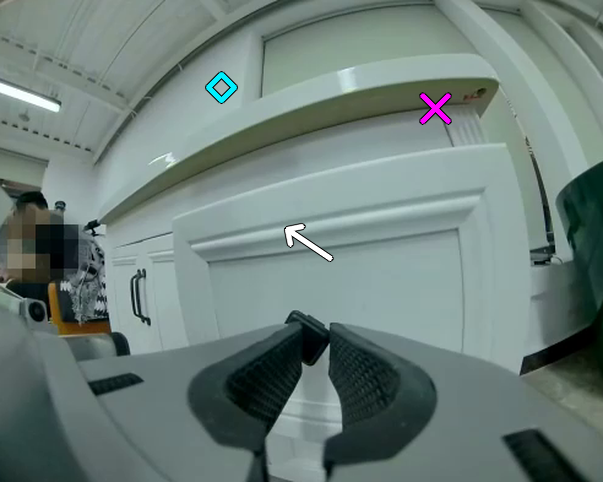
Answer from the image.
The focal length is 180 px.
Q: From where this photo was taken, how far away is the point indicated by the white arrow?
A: Around 12.1 cm.
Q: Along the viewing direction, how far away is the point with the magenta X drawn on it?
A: Around 15.3 cm.
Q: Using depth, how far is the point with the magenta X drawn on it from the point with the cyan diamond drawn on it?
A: Around 147.3 cm.
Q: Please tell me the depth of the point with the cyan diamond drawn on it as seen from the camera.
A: Around 103.3 cm.
